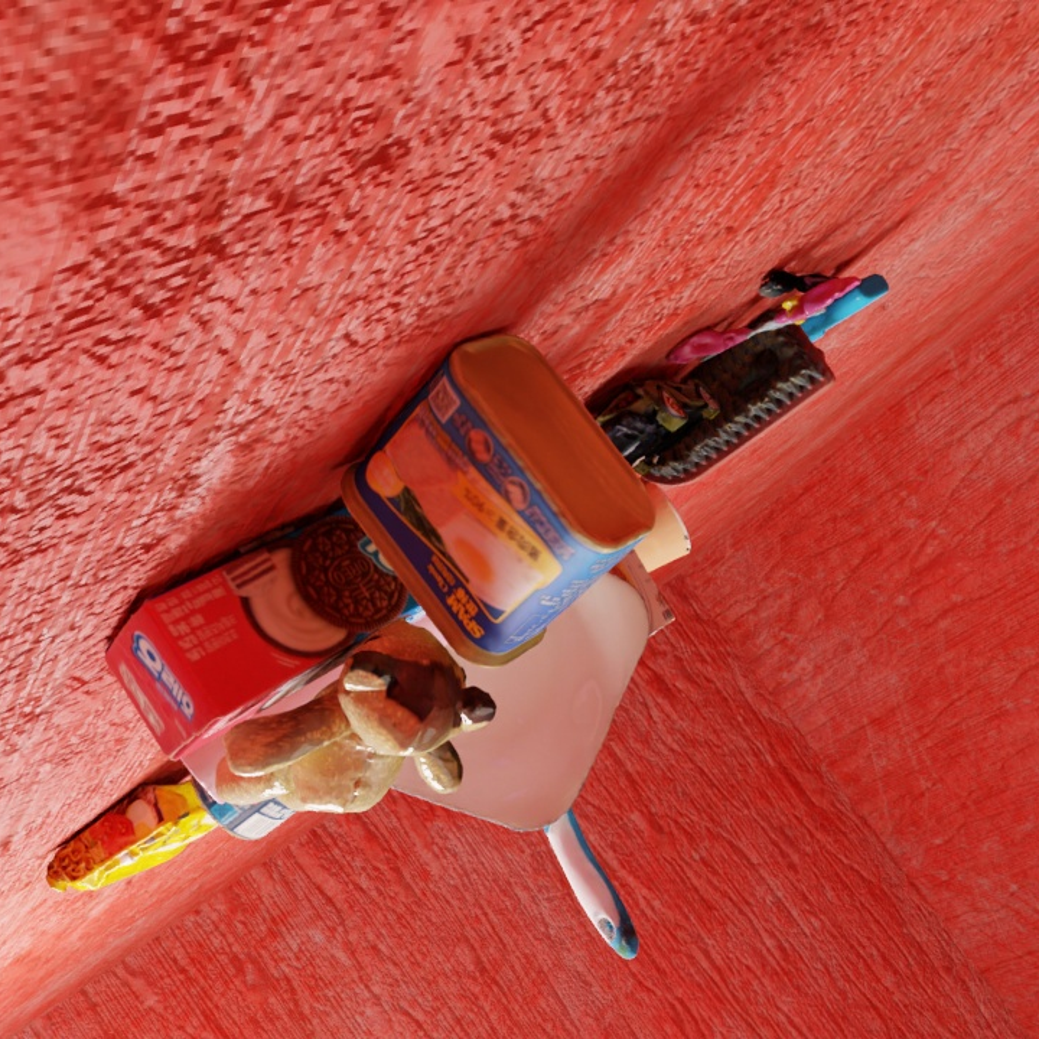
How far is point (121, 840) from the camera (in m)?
0.910
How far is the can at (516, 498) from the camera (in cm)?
50.9
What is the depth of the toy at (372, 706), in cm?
55.1
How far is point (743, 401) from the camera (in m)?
0.859
